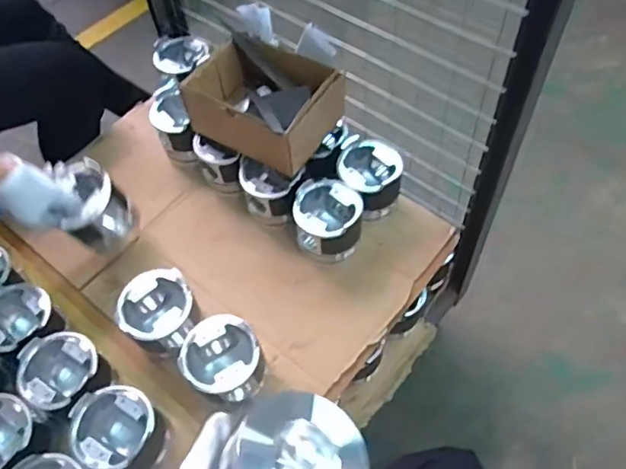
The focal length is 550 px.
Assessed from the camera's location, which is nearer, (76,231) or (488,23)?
(488,23)

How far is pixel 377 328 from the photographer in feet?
2.64

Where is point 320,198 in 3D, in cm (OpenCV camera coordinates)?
(1.1, -5.6, 86.0)

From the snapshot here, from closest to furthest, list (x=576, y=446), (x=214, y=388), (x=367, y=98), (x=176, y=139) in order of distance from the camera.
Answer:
1. (x=214, y=388)
2. (x=367, y=98)
3. (x=176, y=139)
4. (x=576, y=446)

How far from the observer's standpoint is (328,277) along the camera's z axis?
84.5cm

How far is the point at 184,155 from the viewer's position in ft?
3.19

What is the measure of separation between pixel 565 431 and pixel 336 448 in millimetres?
807

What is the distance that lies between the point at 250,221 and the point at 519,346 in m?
0.61

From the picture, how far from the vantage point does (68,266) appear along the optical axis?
3.090 feet

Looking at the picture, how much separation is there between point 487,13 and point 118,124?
2.446ft

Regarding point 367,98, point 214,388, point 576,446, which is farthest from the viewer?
point 576,446

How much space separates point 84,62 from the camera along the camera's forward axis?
1025mm

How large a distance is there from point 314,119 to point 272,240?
211mm

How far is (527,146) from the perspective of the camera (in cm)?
141.5

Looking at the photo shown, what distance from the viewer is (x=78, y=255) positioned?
959 mm

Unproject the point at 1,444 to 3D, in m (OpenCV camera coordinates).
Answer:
(-0.399, 0.269, 0.712)

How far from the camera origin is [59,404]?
0.68 metres

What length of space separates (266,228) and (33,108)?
0.50 metres

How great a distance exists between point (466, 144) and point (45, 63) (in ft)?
2.43

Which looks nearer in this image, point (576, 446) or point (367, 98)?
point (367, 98)

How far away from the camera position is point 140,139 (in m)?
1.05

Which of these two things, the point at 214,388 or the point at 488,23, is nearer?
the point at 488,23

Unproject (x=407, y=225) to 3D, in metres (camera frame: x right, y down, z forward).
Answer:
(0.151, -0.014, 0.890)
